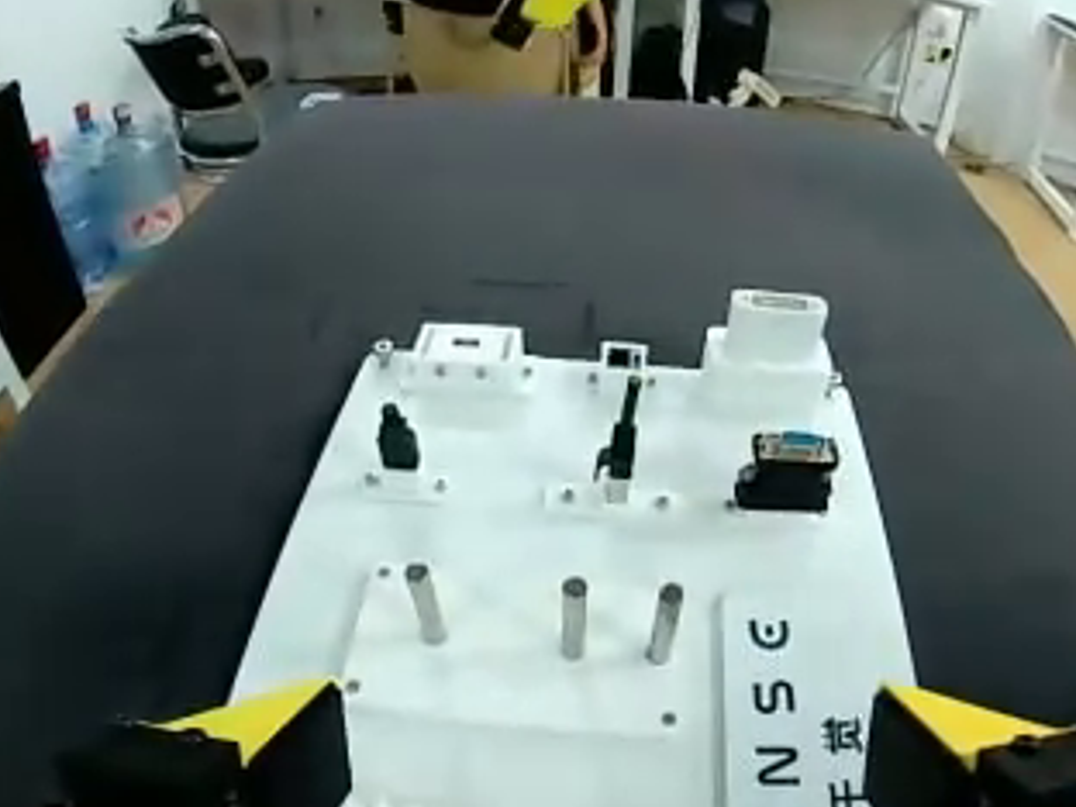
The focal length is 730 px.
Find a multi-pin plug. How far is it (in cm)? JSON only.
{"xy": [781, 474], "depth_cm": 28.7}
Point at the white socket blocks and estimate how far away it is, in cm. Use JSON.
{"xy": [777, 322], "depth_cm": 32.7}
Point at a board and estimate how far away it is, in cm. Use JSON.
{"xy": [508, 487], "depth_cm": 31.5}
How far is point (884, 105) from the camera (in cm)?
267.8
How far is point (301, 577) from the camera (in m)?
0.274
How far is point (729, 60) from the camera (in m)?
2.481
